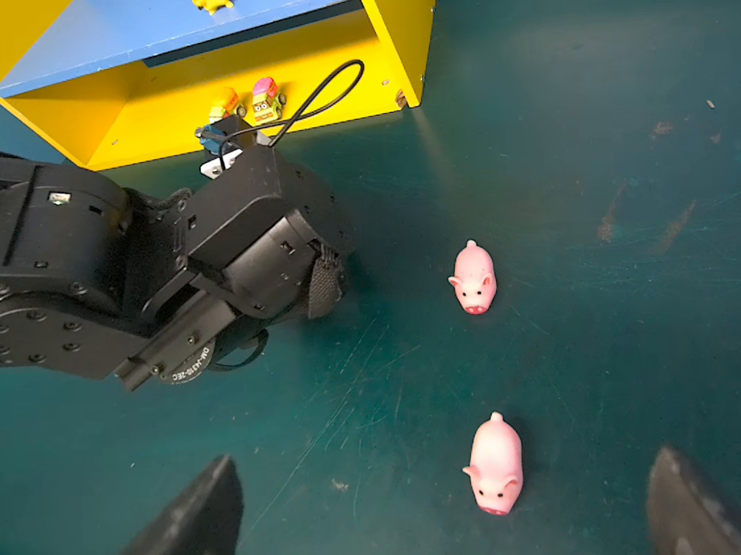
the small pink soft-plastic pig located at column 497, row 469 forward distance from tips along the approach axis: 132 millimeters
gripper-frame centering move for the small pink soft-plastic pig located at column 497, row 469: right: 39 millimeters, down: 170 millimeters
